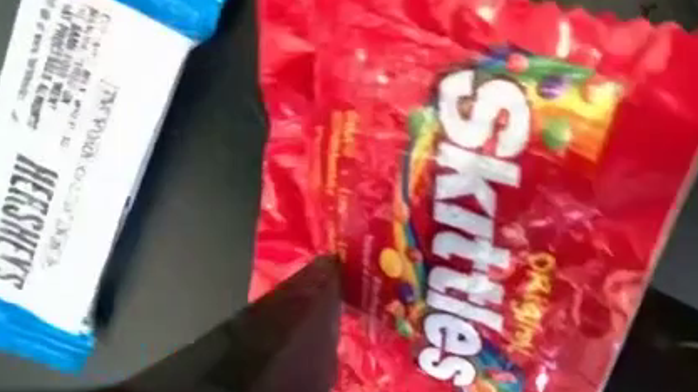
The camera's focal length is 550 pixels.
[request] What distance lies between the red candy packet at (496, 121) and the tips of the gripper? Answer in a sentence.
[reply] Right now, the red candy packet is 1.9 inches from the gripper tips.
